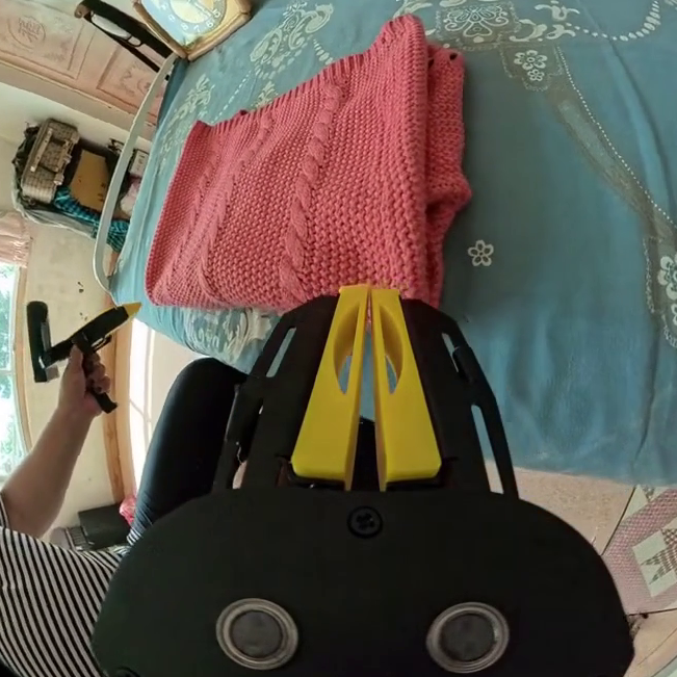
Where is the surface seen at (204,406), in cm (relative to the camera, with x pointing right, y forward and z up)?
(-18.4, 37.6, -9.5)

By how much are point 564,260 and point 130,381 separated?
263.0 centimetres

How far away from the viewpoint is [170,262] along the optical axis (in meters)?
0.36

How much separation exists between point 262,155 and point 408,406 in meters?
0.32

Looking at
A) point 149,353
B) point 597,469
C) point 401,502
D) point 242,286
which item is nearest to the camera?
point 401,502

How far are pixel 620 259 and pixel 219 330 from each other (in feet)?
1.37

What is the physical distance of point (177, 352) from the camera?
4.877ft

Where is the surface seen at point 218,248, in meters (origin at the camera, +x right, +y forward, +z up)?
(-0.124, 0.274, 0.088)

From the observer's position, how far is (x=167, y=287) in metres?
0.35

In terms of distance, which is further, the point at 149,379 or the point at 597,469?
the point at 149,379

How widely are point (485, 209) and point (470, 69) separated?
0.529 ft

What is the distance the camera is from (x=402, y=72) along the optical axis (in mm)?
168

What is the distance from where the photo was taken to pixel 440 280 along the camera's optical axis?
188 millimetres

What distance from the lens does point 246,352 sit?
330 millimetres

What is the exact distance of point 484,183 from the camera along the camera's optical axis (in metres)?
0.19

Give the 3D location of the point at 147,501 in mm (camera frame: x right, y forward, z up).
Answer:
(-277, 339, -242)

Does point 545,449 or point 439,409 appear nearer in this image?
point 439,409

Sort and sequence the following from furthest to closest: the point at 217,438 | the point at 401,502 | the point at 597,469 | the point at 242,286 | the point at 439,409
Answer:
the point at 217,438
the point at 242,286
the point at 597,469
the point at 439,409
the point at 401,502

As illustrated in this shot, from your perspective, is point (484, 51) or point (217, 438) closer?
point (484, 51)

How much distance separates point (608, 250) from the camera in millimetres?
136

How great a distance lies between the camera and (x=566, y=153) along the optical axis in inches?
5.75

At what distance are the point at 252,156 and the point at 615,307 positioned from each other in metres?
0.39

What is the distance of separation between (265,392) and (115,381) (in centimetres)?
304.9
